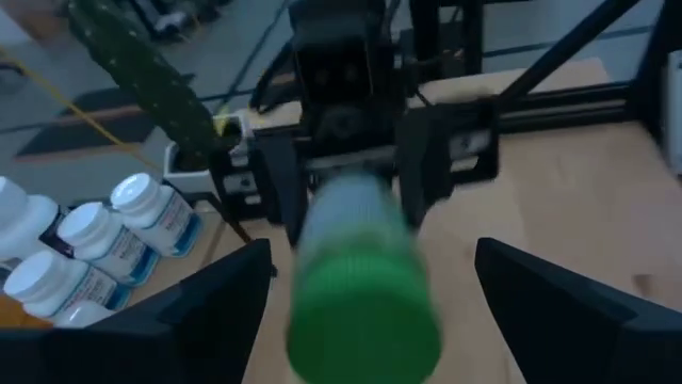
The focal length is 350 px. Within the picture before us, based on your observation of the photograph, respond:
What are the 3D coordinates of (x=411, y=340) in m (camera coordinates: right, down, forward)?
(0.016, 0.035, 0.082)

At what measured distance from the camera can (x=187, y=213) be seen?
343mm

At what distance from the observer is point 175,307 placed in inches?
2.52

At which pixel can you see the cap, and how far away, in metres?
(362, 314), 0.080 metres

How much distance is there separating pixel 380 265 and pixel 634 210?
473 mm

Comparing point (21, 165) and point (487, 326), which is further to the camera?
point (21, 165)

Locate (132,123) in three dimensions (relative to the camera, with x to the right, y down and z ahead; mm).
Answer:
(-1743, -594, 2824)

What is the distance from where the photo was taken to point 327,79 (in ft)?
0.703

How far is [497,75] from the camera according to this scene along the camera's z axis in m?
0.637

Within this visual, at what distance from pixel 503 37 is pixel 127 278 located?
2.742 meters

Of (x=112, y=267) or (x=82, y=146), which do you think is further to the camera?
(x=82, y=146)

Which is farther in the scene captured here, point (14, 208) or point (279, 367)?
point (279, 367)

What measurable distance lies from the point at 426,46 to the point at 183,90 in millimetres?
720

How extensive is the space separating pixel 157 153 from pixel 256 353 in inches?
94.41

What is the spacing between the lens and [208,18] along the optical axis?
4.014 m

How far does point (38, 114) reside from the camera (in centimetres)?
349.5

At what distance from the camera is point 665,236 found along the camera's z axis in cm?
38.3

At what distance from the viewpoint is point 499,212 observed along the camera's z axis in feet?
1.502
